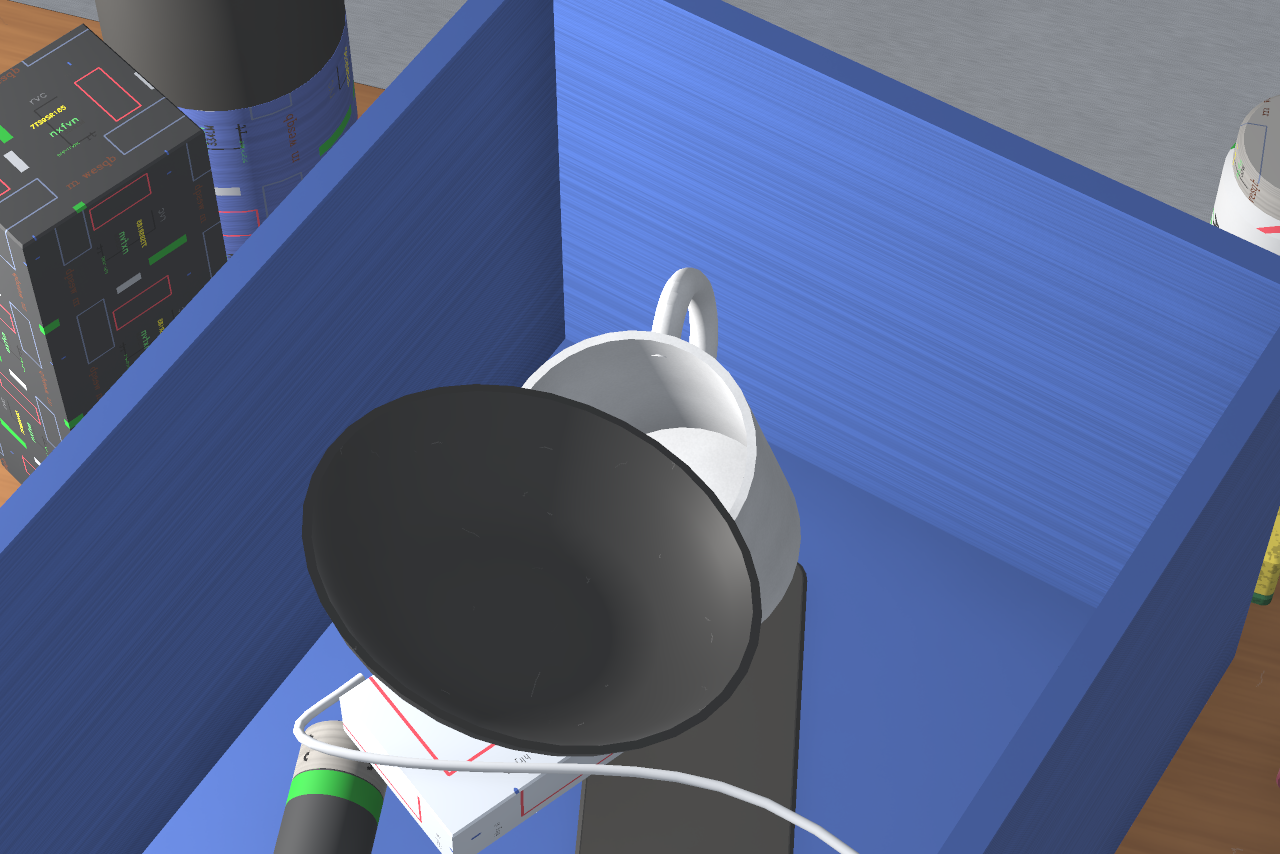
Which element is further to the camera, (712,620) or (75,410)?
(75,410)

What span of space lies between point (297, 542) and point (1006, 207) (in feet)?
0.906

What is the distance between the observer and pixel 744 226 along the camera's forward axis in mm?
1081

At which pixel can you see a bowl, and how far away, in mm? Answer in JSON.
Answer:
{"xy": [531, 570], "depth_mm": 951}

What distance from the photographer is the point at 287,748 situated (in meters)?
1.095

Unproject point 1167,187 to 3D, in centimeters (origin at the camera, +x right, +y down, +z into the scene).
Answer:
(40.0, -18.2, 229.4)

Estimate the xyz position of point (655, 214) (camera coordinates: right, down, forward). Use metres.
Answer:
(0.006, -0.078, 1.107)

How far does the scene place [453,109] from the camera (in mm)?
1018

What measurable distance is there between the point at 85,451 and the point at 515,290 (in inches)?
10.49

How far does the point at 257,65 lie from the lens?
105.8 cm

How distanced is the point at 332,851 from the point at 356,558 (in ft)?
0.509

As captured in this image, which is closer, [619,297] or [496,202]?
[496,202]

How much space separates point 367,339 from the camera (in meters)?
1.041

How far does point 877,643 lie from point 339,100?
0.282 meters

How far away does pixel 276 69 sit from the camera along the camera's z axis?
1.065m

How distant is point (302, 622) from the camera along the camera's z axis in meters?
1.102

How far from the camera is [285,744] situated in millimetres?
1096

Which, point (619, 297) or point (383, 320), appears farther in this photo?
point (619, 297)
